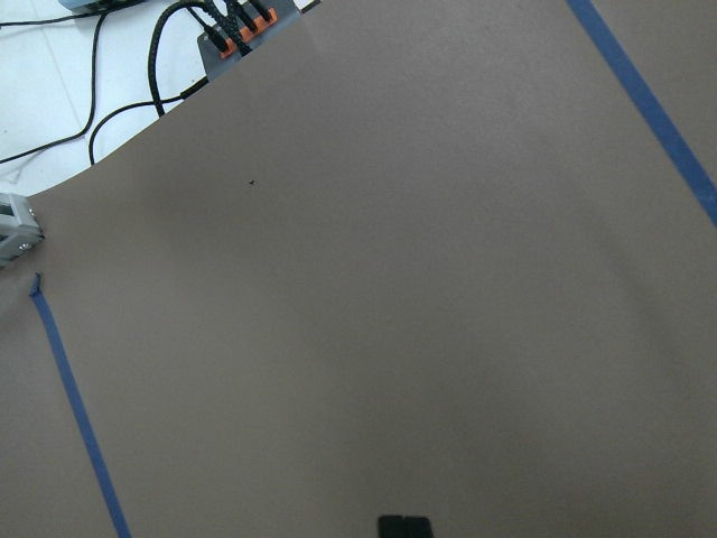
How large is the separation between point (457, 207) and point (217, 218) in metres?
0.155

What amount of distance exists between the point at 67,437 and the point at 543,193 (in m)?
0.350

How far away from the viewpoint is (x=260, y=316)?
32.4 cm

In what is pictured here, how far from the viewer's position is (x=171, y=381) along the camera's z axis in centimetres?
33.8

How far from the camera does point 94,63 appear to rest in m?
0.515

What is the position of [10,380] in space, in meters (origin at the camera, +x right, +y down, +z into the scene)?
(-0.255, 0.083, 0.377)

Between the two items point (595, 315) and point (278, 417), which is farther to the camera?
point (278, 417)

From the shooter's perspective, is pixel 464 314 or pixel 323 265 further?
pixel 323 265

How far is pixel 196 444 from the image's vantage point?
1.077 feet

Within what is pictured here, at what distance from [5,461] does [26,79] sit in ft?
1.285

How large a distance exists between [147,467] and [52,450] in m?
0.080

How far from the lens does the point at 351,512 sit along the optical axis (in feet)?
0.971

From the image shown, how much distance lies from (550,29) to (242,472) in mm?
316

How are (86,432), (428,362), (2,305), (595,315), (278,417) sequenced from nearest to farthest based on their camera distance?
(595,315) → (428,362) → (278,417) → (86,432) → (2,305)

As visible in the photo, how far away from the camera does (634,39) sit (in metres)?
0.276

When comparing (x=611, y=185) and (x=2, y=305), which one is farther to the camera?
(x=2, y=305)

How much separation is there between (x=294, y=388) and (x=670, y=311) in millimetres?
209

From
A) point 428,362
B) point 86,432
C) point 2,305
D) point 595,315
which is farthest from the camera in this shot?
point 2,305

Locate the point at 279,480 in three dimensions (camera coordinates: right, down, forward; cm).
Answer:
(-4.8, 12.8, 31.0)

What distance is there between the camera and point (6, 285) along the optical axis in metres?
0.385

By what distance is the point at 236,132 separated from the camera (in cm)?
34.1

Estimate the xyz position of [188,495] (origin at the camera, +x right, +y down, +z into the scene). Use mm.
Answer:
(-108, 144, 327)

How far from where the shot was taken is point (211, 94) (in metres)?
0.350
